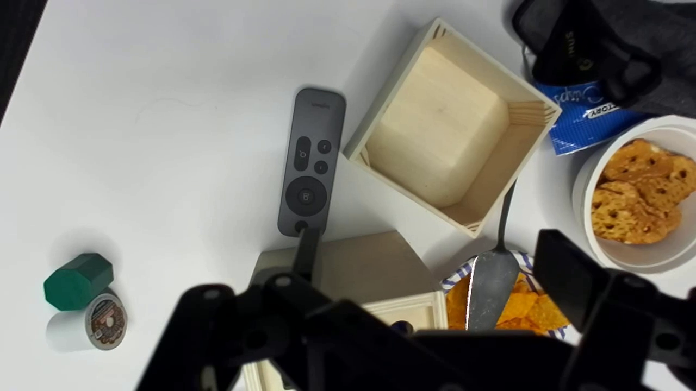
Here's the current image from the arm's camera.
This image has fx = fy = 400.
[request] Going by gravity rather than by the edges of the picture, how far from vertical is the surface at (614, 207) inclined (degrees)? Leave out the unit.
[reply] 61
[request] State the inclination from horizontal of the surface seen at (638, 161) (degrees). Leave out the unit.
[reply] 24
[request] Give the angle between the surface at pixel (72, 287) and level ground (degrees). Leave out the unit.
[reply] 8
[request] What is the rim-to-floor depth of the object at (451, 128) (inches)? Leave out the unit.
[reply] 2
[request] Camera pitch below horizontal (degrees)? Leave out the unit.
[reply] 77
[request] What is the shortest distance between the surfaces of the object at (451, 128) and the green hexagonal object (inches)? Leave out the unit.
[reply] 9
